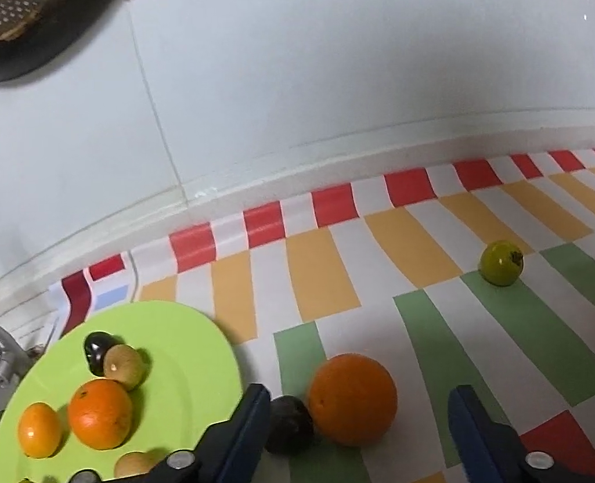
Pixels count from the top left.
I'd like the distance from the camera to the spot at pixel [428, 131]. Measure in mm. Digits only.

331

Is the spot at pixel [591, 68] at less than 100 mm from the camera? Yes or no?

no

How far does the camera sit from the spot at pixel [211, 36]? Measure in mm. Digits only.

263

